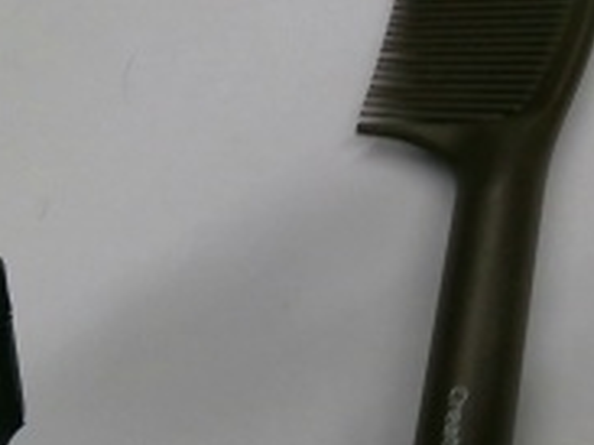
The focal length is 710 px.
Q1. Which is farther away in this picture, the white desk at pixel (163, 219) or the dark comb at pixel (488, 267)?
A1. the white desk

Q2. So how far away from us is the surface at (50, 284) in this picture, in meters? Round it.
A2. 0.19 meters

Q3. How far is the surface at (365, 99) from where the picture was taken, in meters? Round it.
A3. 0.18 meters

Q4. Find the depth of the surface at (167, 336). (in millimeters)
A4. 171 millimeters

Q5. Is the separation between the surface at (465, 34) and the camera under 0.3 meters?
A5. yes

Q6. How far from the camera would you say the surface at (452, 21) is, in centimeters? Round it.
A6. 18 centimeters

